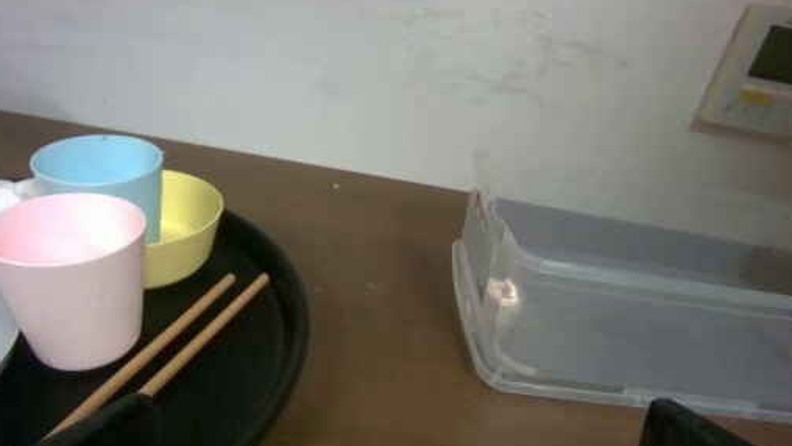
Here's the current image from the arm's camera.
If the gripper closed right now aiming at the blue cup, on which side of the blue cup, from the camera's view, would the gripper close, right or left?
Right

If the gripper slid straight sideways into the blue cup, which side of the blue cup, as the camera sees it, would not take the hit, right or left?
Left

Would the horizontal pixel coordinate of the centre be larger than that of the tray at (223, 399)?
Yes

